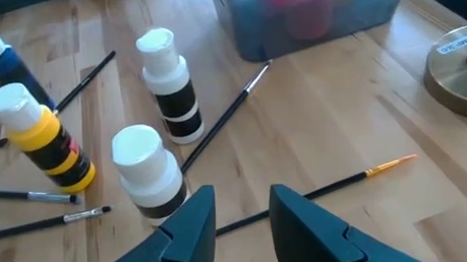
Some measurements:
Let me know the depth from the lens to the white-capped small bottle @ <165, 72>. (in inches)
Roughly 9.1in.
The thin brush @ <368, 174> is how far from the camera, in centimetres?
Roughly 24.4cm.
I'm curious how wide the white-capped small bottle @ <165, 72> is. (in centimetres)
Roughly 2.9cm.
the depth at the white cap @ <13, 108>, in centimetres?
Roughly 20.9cm.
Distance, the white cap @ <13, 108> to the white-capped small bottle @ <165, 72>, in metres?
Roughly 0.100m.
